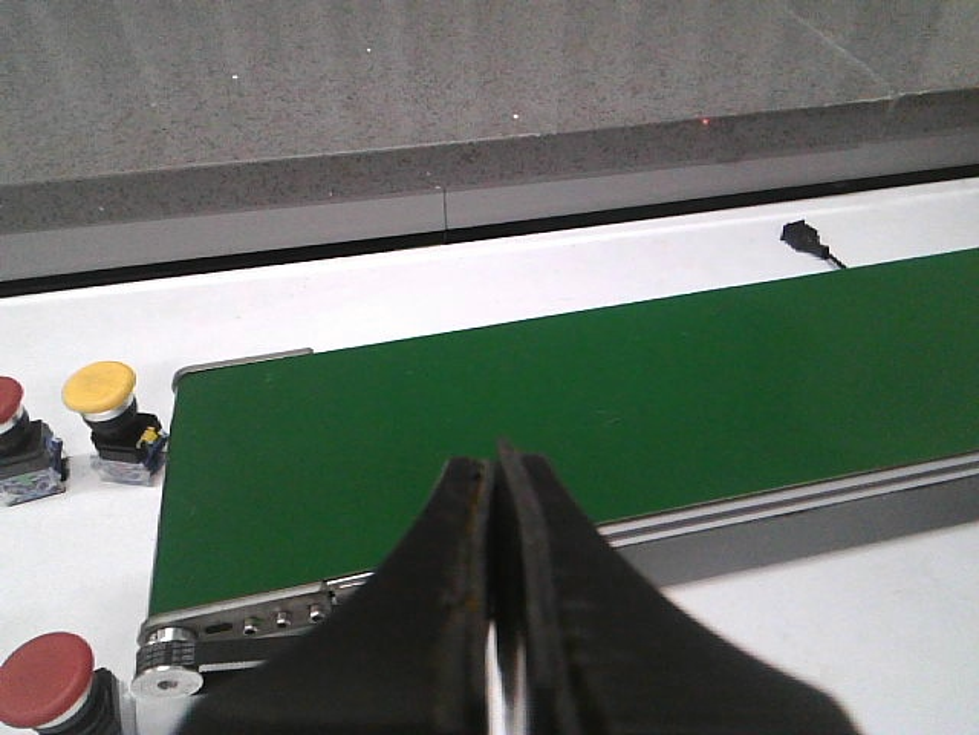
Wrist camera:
Q1. Relative to the yellow button located at column 100, row 386, is steering to the left a move away from or toward it?
A1. toward

Q2. In photo terms, if a rope tied to the red button located at column 46, row 674 is pulled leftwards, does the red button located at column 46, row 674 move toward the centre or away from the centre?
A2. away from the centre

